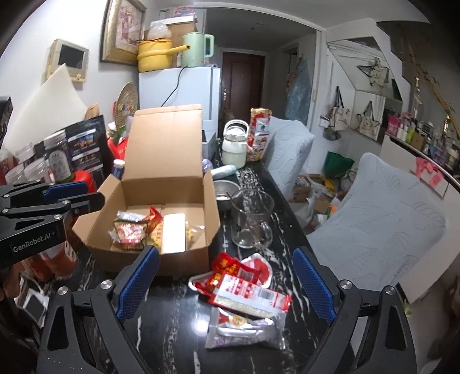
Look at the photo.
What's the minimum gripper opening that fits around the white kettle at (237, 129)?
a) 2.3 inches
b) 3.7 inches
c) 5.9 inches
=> b
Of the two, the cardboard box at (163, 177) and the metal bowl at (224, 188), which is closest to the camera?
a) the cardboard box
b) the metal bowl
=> a
